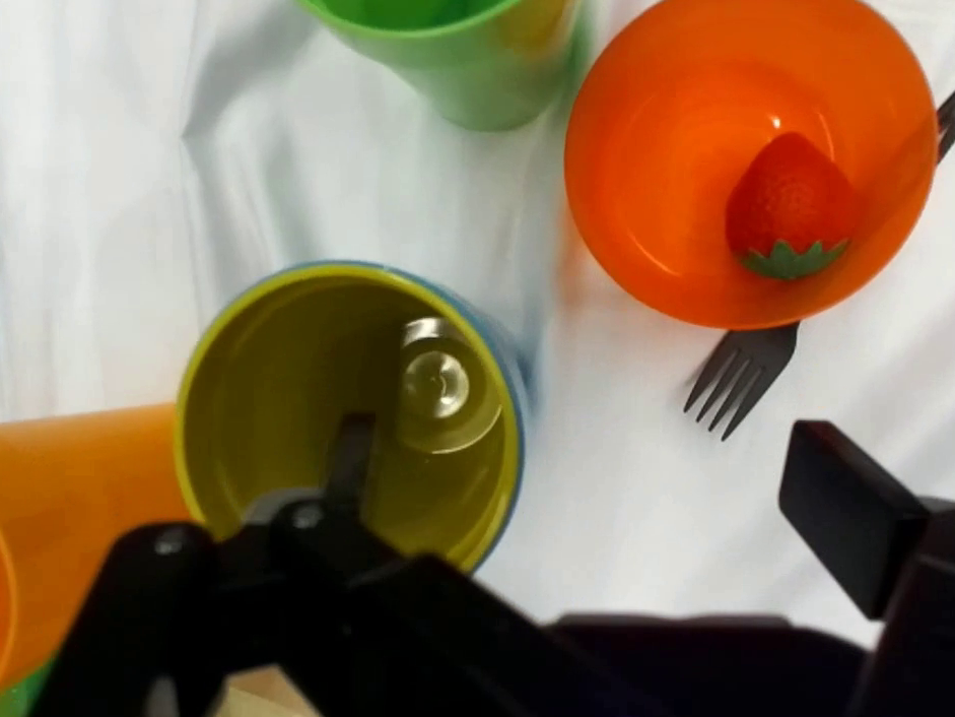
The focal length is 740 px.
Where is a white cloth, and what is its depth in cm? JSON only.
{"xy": [631, 476], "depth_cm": 31.3}
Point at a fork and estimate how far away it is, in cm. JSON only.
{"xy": [762, 348], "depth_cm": 29.8}
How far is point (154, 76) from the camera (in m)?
0.34
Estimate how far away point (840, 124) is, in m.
0.28
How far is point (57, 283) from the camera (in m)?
0.35
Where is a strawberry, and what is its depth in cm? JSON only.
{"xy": [790, 199], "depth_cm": 25.3}
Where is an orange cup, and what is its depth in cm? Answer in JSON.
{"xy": [33, 509], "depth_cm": 21.4}
